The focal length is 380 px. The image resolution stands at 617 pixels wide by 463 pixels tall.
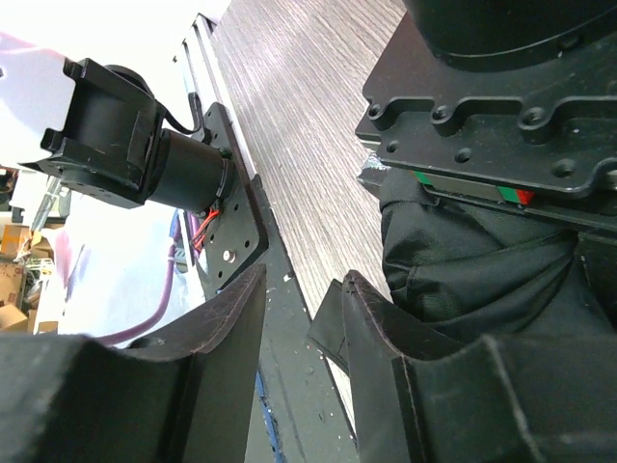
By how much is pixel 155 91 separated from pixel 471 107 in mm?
610

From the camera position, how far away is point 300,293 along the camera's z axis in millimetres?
247

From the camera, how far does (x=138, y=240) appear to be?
498 mm

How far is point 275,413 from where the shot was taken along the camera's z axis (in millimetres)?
238

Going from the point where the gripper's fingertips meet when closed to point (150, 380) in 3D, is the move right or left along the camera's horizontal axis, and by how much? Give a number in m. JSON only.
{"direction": "left", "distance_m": 0.017}

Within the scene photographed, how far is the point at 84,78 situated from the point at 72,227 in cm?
67.5

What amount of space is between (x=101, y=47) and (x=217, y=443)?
1.988ft

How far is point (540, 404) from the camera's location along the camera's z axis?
0.102ft

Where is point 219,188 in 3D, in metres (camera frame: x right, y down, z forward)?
(-0.077, -0.036, 0.322)

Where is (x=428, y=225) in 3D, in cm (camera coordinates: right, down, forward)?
(3.4, -0.2, 10.8)

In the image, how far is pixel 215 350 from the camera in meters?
0.073

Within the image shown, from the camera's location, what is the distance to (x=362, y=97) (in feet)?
0.810

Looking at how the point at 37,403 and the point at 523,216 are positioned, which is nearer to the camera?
the point at 37,403

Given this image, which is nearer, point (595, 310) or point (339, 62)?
point (595, 310)

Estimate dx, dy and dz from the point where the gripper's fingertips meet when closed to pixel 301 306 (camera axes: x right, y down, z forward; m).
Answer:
(-0.003, 0.030, 0.094)

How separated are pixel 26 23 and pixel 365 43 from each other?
0.478 m

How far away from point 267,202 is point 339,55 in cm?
12.1

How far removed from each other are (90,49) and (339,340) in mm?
549

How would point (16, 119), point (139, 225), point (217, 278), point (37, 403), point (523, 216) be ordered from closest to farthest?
point (37, 403), point (523, 216), point (16, 119), point (217, 278), point (139, 225)

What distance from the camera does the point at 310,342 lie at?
229mm

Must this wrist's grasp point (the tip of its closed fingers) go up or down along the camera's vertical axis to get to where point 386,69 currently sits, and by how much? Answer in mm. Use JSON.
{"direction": "up", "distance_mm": 63}

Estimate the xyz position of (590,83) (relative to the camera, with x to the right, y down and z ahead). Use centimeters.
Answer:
(5.1, -2.7, 6.8)

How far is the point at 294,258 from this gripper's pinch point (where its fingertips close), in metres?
0.110

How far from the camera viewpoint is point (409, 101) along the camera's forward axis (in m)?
0.095

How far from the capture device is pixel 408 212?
0.364 feet

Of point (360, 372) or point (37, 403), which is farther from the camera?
point (360, 372)

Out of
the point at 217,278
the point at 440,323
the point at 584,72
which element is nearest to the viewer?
the point at 584,72
